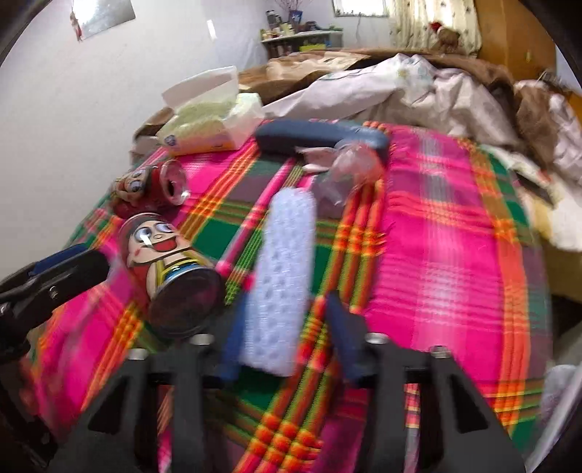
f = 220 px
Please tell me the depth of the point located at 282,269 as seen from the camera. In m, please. 0.113
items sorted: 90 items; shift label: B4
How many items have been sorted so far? So far, 90 items have been sorted.
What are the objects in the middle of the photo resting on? A colourful plaid cloth
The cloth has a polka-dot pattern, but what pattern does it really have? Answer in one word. Plaid
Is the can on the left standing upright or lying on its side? The can is lying on its side.
